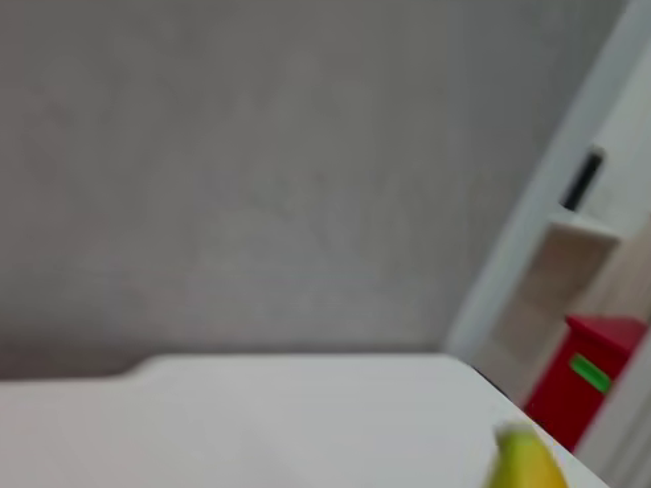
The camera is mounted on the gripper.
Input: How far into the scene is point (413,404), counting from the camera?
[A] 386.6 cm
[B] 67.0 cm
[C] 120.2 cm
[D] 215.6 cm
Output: B
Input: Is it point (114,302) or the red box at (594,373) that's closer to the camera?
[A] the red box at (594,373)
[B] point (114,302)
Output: B
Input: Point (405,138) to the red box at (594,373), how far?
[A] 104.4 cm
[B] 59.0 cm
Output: A
